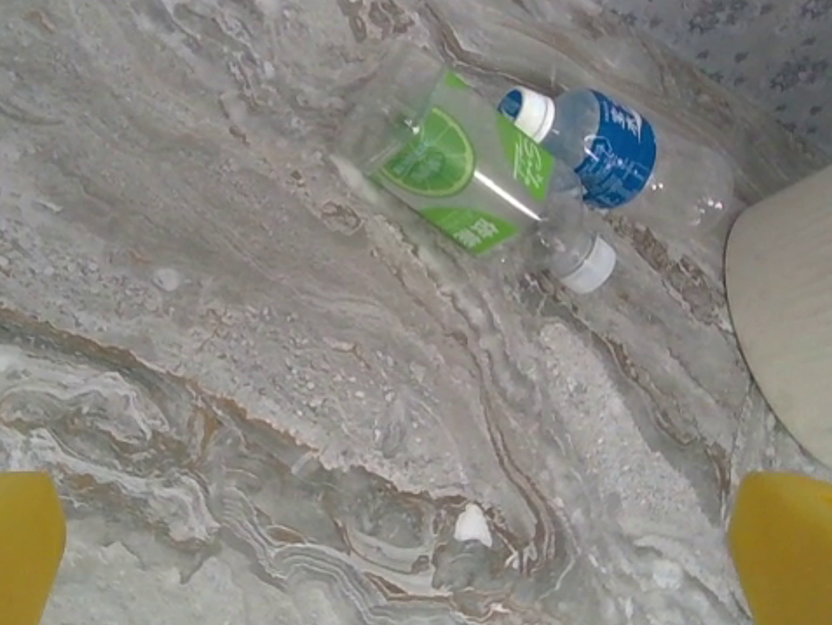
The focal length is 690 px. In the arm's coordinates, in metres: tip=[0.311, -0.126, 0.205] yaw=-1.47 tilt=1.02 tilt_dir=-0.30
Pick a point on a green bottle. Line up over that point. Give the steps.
Green bottle: at (464, 157)
Going straight down, the gripper lands at: (108, 560)
Offset right in the image ≈ 0.118 m
Offset up in the image ≈ 0.173 m
Image right, in the arm's axes = (cos(yaw), sin(yaw)) = (cos(-1.47), sin(-1.47)) = (0.101, -0.995)
Image up, in the arm's axes = (-sin(yaw), cos(yaw)) = (0.995, 0.101)
Move = offset right × image right + offset up × image up = 0.118 × (0.101, -0.995) + 0.173 × (0.995, 0.101) = (0.184, -0.100) m
New position = tip + move = (0.311, -0.126) + (0.184, -0.100) = (0.495, -0.226) m
Distance to move = √(0.184² + (-0.100)²) = 0.209 m
Lined up before the move (within 0.02 m)? 0.209 ≥ 0.02, so no
